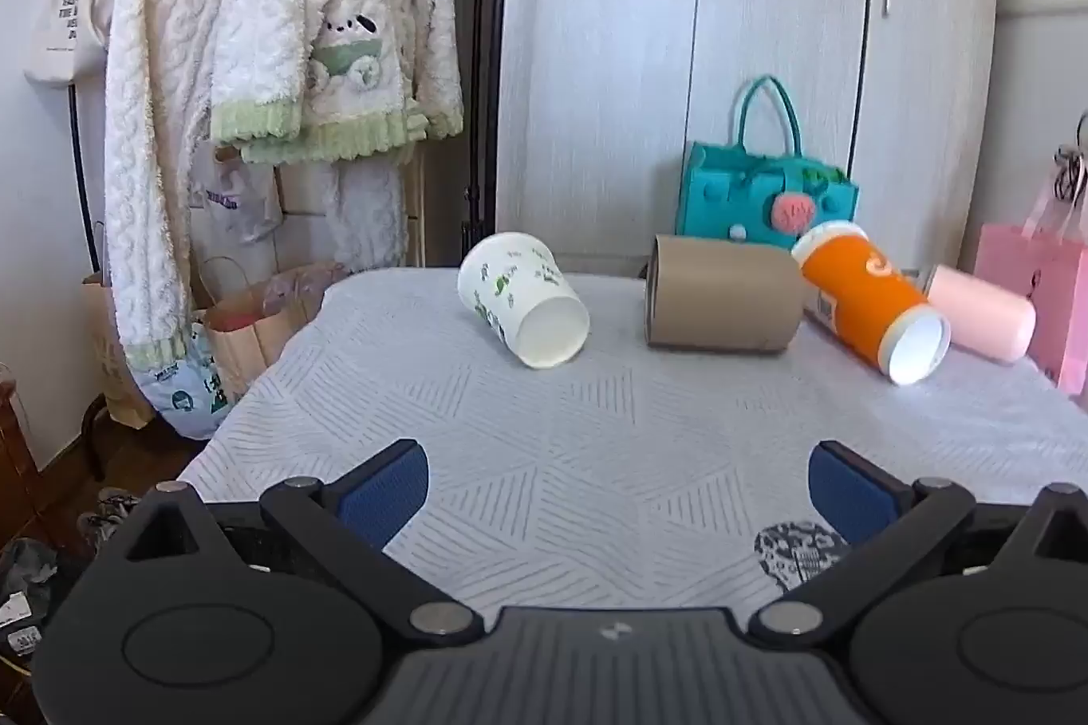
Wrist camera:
<question>I'm wondering whether the white leaf-print cup at column 514, row 284 is less wide than 6 in.</question>
<answer>yep</answer>
<question>What's the range from the camera to the grey patterned cloth at column 628, row 474, in inches? Roughly is fine.</question>
<answer>11 in</answer>
<question>I'm curious how long the white leaf-print cup at column 514, row 284 is. (in inches) Roughly is fine.</question>
<answer>4 in</answer>
<question>What's the depth to the white leaf-print cup at column 514, row 284, in inches? Roughly is fine.</question>
<answer>14 in</answer>
<question>How far off is the orange cup at column 859, row 294 from whoever took this picture, in inches? Roughly is fine.</question>
<answer>16 in</answer>
